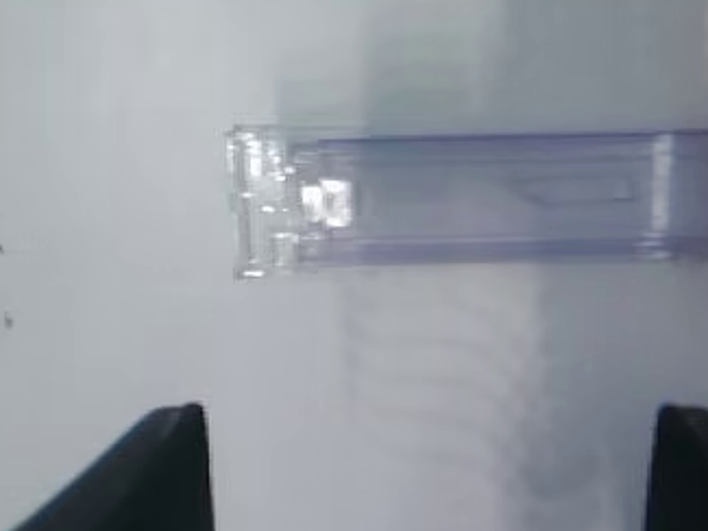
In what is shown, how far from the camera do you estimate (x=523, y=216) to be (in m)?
0.281

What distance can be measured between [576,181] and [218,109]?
9.5cm

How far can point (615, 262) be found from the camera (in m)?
0.284

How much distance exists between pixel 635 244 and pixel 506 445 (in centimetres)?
6.7

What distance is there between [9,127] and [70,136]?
0.60 inches

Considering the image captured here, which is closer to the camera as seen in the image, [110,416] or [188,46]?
[188,46]

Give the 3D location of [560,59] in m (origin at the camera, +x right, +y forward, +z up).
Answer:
(0.053, 0.269, 0.053)

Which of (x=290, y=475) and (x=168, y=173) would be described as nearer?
(x=168, y=173)

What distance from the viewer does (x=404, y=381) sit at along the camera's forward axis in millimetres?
295

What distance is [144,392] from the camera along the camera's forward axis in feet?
0.974

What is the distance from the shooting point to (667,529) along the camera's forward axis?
112mm

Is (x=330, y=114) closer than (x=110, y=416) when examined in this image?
Yes

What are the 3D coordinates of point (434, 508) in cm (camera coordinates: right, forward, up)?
(2.3, 30.5, -6.8)

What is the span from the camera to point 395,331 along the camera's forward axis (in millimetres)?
291

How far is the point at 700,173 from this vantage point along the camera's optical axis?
0.905 feet

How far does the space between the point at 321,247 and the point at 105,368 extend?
2.64 inches

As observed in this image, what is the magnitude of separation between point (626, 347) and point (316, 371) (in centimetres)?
8.5

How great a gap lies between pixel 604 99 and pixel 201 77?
104mm

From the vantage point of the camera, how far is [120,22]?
26.9 cm

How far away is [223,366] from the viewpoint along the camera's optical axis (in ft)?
0.966

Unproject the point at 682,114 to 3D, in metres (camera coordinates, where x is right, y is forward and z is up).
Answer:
(0.086, 0.271, 0.039)
